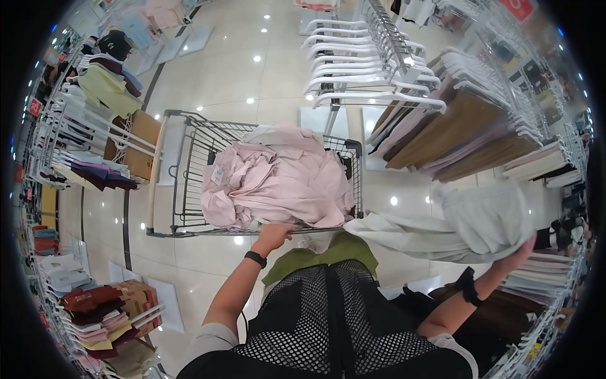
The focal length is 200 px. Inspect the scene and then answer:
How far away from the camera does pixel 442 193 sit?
482mm

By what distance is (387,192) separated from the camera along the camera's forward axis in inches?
74.37

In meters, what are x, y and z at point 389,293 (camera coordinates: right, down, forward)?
(0.709, 0.910, 1.359)

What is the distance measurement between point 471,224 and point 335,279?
0.348 meters

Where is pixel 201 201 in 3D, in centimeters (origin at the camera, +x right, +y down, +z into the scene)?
(-41.4, 5.9, 69.3)

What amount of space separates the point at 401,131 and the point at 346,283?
0.812 m

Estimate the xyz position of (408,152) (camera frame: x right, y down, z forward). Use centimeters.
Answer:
(64.7, -21.2, 109.7)

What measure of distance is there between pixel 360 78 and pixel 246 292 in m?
0.604

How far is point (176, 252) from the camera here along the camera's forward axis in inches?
53.95

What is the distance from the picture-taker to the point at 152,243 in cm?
125.6

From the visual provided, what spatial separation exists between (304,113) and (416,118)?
1046 mm

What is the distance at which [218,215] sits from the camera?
72.7 centimetres

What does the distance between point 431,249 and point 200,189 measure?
88.5 centimetres

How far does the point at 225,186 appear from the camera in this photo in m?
0.833

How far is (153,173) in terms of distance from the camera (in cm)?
57.4

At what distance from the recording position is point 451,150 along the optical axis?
92.5cm

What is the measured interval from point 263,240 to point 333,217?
10.88 inches

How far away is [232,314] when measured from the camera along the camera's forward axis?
393 mm
